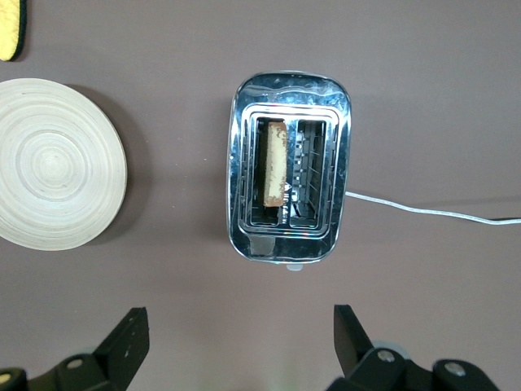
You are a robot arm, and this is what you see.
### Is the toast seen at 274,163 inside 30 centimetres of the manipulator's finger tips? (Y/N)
Y

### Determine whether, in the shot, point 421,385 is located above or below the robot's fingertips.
below

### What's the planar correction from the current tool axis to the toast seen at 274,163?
2.7 centimetres to the right, then 7.5 centimetres up

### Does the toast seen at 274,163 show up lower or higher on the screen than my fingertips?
higher

